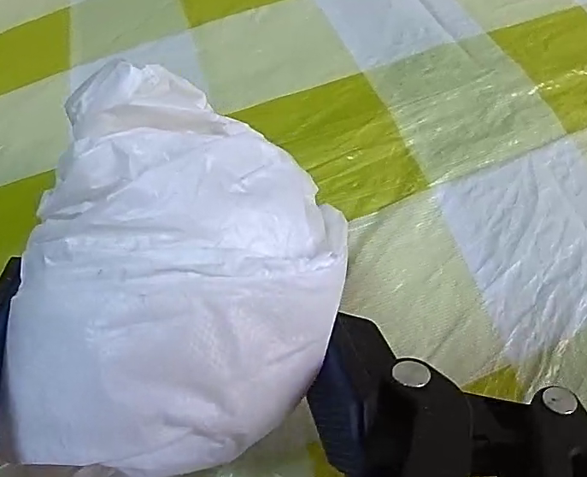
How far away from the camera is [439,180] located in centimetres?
16.0

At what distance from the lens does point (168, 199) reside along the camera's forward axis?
0.091 meters

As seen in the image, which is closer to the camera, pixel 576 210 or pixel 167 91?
pixel 167 91

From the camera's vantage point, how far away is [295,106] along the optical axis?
182 mm

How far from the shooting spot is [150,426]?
84 millimetres

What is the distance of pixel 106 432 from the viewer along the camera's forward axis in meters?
0.082

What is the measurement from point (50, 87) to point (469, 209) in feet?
0.578

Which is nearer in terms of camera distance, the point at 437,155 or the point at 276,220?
the point at 276,220

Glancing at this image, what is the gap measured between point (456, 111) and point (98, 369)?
0.142 metres

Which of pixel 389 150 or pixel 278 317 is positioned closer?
pixel 278 317

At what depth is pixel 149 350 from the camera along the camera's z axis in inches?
3.35

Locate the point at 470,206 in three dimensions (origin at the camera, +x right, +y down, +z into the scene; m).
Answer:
(0.054, -0.008, 0.155)

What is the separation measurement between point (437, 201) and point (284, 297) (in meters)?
0.079

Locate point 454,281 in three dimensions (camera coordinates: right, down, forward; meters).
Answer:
(0.045, 0.013, 0.144)

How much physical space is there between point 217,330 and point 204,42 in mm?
154

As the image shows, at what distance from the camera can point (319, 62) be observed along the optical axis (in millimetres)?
192

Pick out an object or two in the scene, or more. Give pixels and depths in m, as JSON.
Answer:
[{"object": "white plastic bag", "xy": [172, 303], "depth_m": 0.087}, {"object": "checked table", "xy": [582, 226], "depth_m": 0.146}]

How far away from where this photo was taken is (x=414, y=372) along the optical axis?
9.0 cm
